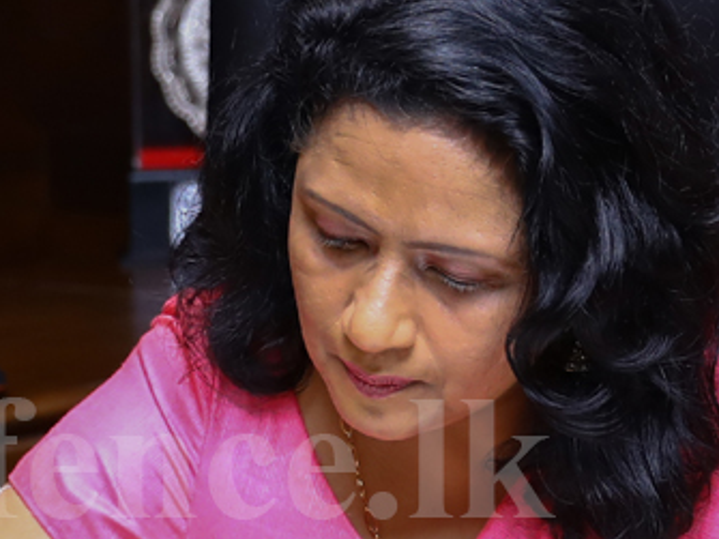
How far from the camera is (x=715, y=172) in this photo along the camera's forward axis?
4.54ft

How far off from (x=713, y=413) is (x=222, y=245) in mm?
328

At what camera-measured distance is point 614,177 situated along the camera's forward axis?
1314 mm

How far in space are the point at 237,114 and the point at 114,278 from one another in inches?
61.7

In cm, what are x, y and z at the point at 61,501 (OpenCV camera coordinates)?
(-18, 14, 138)

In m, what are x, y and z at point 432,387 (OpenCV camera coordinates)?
(0.04, 0.07, 1.30)

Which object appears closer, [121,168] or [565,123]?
[565,123]

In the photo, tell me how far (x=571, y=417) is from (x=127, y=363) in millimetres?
320

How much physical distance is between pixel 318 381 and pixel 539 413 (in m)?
0.18

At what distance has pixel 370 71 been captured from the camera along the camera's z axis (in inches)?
51.0

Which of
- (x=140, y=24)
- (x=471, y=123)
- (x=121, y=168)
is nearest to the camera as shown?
(x=471, y=123)

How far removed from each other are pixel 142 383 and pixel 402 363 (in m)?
0.25

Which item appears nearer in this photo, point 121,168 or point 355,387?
point 355,387

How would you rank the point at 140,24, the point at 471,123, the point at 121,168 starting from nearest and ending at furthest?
the point at 471,123
the point at 140,24
the point at 121,168

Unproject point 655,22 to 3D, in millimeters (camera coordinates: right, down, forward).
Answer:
(172, -144, 1372)

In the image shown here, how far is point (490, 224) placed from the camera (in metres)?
1.28

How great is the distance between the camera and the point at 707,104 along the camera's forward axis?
141 centimetres

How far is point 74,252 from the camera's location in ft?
12.6

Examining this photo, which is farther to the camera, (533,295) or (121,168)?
(121,168)

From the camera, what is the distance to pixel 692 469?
137 cm

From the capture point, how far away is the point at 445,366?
1.29m

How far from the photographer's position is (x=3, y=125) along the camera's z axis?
3.85 metres

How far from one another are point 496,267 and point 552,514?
186 millimetres
